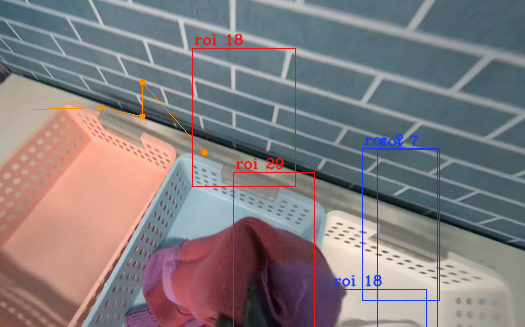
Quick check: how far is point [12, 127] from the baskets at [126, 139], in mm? 269 mm
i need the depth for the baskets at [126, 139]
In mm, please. 363 mm
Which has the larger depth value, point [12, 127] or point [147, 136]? point [12, 127]
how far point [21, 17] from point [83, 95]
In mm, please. 161 mm
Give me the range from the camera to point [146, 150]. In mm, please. 360 mm
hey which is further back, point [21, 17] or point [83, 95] point [83, 95]
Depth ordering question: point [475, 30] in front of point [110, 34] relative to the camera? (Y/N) Y
